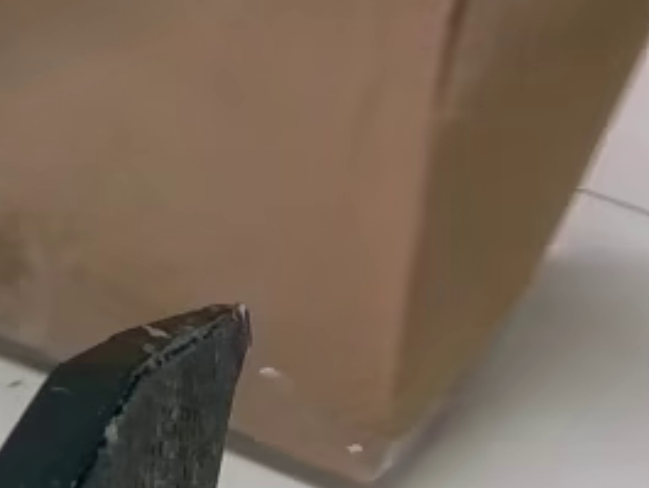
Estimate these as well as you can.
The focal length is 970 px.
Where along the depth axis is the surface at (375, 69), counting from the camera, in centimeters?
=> 18.1
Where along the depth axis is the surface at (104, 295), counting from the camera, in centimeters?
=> 23.7
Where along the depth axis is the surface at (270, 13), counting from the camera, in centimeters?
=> 18.7
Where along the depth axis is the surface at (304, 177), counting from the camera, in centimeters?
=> 19.6
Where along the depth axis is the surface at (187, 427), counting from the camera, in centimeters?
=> 8.8
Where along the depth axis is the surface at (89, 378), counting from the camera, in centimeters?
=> 8.0
